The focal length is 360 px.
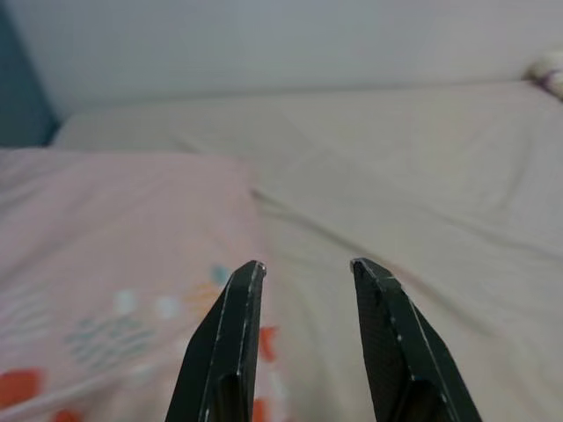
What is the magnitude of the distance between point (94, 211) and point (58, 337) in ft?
0.46

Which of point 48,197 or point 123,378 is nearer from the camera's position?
point 123,378

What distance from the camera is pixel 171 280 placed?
33.1cm

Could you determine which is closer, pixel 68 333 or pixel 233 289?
pixel 233 289

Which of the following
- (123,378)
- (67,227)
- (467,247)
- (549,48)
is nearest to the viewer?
(123,378)

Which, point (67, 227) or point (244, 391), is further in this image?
point (67, 227)

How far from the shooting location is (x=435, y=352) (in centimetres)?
7.1

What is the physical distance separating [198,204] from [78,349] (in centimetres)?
21.0

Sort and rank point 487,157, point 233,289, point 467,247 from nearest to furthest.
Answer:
point 233,289 < point 467,247 < point 487,157

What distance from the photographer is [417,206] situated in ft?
1.97

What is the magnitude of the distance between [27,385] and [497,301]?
0.51m

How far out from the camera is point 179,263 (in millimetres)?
350

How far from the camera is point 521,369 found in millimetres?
409

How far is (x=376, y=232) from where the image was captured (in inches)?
21.61

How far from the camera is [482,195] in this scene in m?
0.64

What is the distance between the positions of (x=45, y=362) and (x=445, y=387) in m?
0.28

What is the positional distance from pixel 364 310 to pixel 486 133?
87.1 cm

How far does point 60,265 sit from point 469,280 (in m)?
0.49

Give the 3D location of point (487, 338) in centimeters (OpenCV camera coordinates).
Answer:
(24.8, 15.7, 43.3)

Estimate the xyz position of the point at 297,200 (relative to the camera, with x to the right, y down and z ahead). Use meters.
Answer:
(0.023, -0.016, 0.593)

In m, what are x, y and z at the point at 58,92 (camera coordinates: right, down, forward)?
(-0.489, -0.254, 0.774)

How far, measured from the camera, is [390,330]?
0.08 m

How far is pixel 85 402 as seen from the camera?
23.7 centimetres
